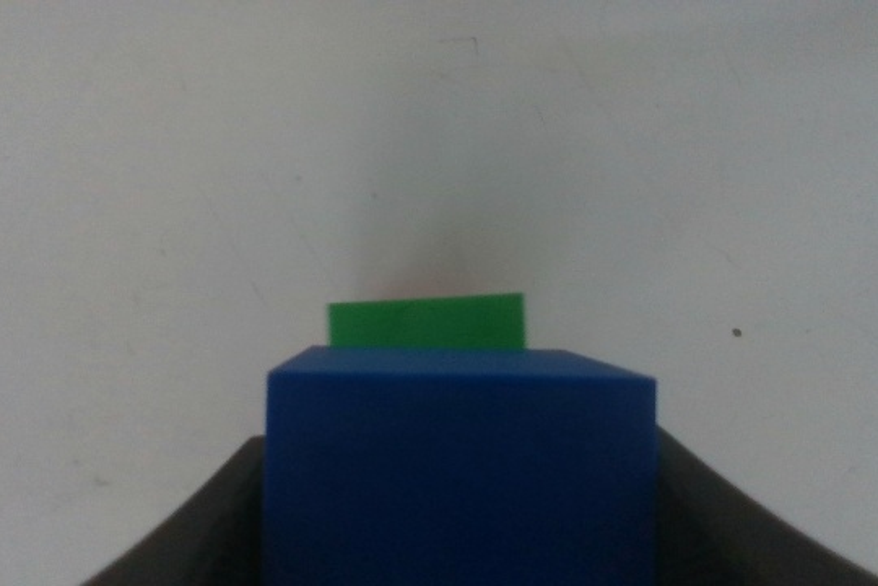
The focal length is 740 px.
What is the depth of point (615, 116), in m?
0.288
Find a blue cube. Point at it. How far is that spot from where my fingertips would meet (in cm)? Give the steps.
Where the fingertips would meet: pixel (453, 485), depth ≈ 11.9 cm
Blue cube: pixel (459, 471), depth ≈ 10.8 cm
Forward = object depth - fingertip depth = 10.8 - 11.9 = -1.1 cm
Right of the fingertips ≈ 0.1 cm
Down from the fingertips ≈ -0.5 cm
Distance = √(forward² + right² + down²) = √((-1.1)² + 0.1² + (-0.5)²) = 1.2 cm
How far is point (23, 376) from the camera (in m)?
0.271
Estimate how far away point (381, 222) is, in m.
0.281
